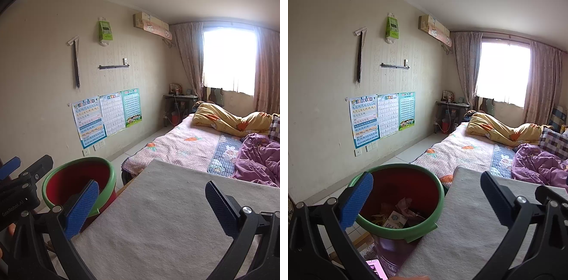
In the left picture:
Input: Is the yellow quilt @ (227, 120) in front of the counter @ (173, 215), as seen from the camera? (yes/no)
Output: No.
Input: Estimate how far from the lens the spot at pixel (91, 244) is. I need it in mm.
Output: 214mm.
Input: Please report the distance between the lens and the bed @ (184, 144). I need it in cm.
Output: 122.5cm.
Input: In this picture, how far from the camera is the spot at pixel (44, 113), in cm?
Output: 108.6cm.
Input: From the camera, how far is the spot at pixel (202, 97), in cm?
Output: 248.5cm.
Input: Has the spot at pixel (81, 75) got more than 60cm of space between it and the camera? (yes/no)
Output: Yes.
